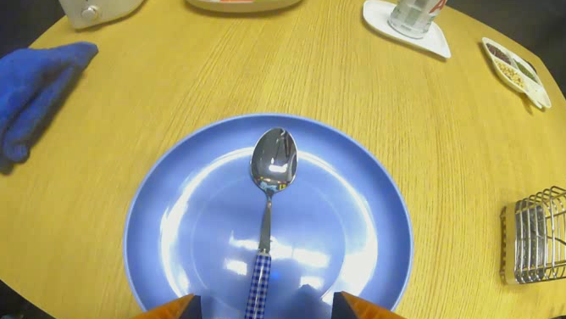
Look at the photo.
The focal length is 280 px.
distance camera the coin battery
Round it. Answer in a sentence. The camera can't see the coin battery from here.
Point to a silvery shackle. I don't see a silvery shackle.
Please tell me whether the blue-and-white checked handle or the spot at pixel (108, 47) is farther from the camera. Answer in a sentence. Measured from the camera, the farther of the blue-and-white checked handle and the spot at pixel (108, 47) is the spot at pixel (108, 47).
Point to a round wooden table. (128, 130)
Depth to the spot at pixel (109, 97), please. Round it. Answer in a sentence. The spot at pixel (109, 97) sits 25 cm from the camera.
